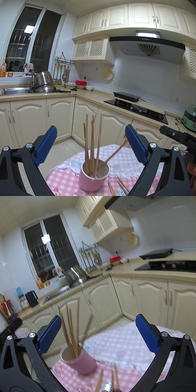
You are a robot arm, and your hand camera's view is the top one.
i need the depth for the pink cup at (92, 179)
159 mm.
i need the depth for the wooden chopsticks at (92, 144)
245 mm.
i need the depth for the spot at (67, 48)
1508 mm.
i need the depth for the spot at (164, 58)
969 mm.
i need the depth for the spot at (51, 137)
89 mm.
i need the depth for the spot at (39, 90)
982 mm.
